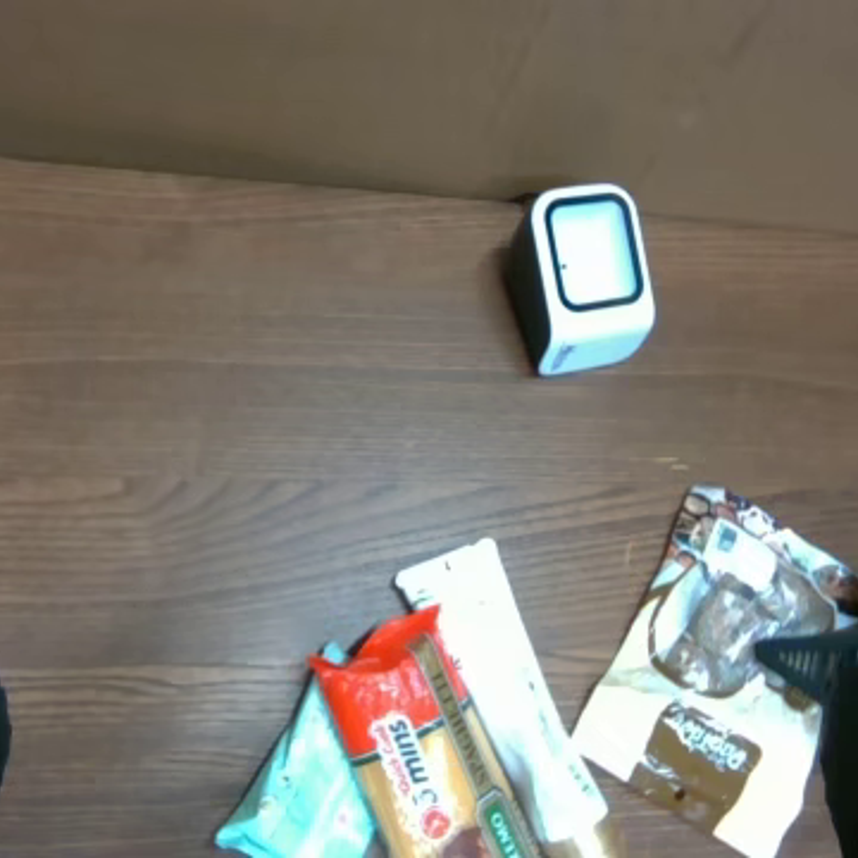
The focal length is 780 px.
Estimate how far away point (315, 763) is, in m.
0.46
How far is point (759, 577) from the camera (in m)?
0.59
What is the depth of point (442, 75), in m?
0.54
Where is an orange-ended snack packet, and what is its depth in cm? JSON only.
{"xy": [430, 773], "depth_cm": 45.2}
